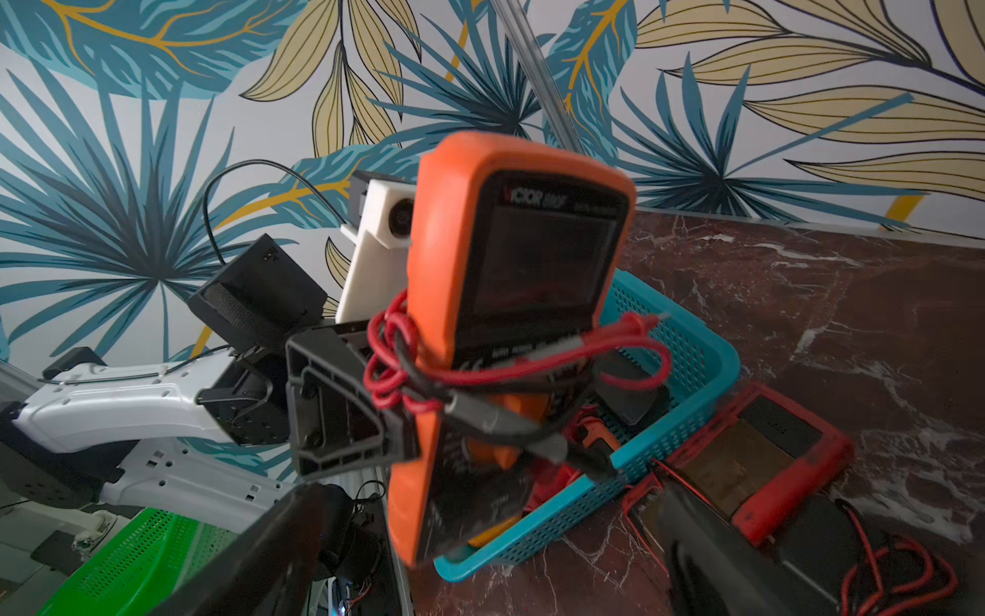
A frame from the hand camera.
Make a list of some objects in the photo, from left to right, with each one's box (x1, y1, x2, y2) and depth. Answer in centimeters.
- blue plastic basket: [435, 270, 740, 582], 35.3 cm
- red multimeter: [622, 474, 666, 571], 33.3 cm
- red multimeter: [667, 383, 854, 547], 31.0 cm

